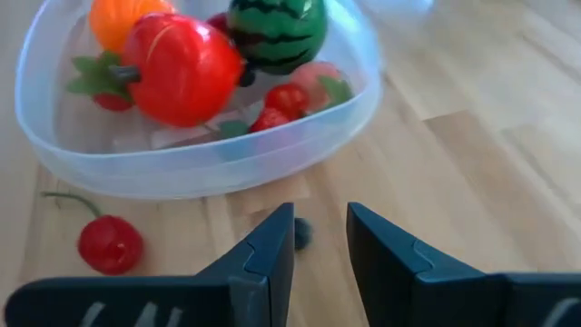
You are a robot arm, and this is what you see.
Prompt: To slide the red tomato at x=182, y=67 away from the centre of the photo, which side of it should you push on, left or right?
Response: Right

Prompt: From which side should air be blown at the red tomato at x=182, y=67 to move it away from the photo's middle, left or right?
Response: Right

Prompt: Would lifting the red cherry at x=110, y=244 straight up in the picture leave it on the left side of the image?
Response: Yes

